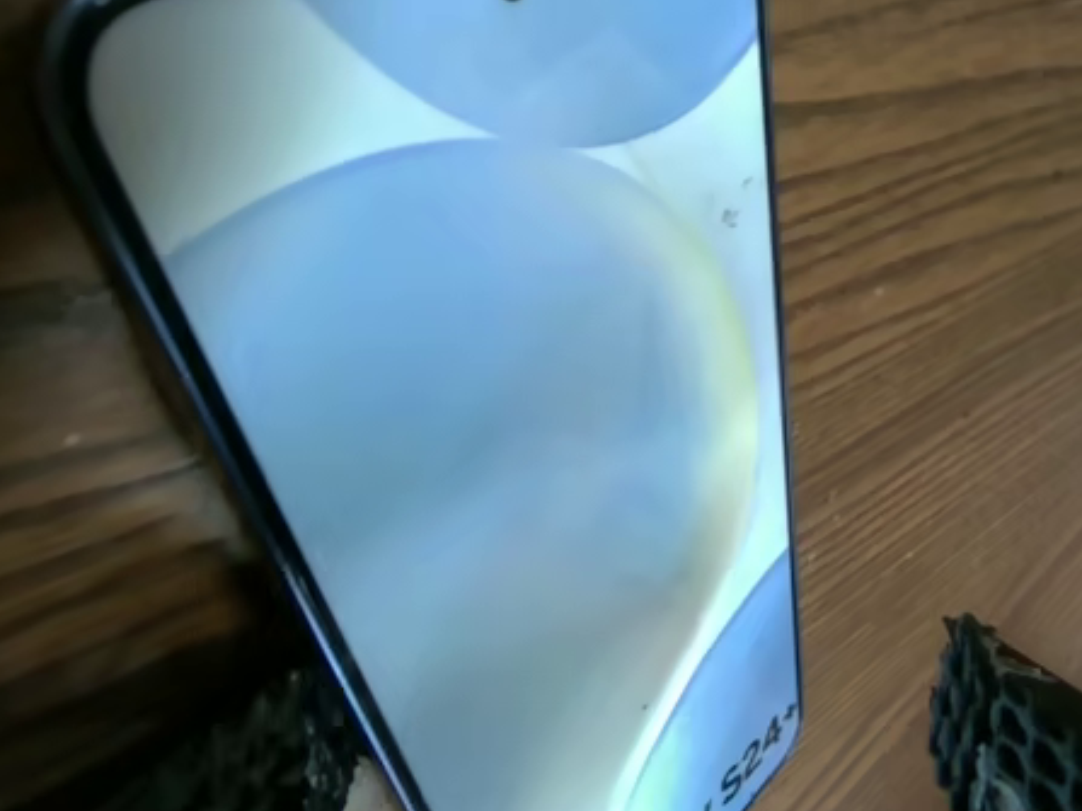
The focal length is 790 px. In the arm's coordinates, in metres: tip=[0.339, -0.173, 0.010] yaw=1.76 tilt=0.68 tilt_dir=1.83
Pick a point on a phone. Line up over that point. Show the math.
Phone: at (415, 153)
Spot straight below the gripper: (565, 590)
Error right in the picture ≈ -0.015 m
Error up in the picture ≈ 0.059 m
Picture right, in the arm's axes = (cos(yaw), sin(yaw)) = (cos(1.76), sin(1.76)) = (-0.188, 0.982)
Picture up, in the arm's axes = (-sin(yaw), cos(yaw)) = (-0.982, -0.188)
Move = error right · picture right + error up · picture up = -0.015 · (-0.188, 0.982) + 0.059 · (-0.982, -0.188) = (-0.055, -0.026) m
Goal = tip + move = (0.339, -0.173) + (-0.055, -0.026) = (0.284, -0.199) m
Length of the move = √((-0.055)² + (-0.026)²) = 0.061 m
Lined up already (within 0.02 m)? 0.061 ≥ 0.02, so no
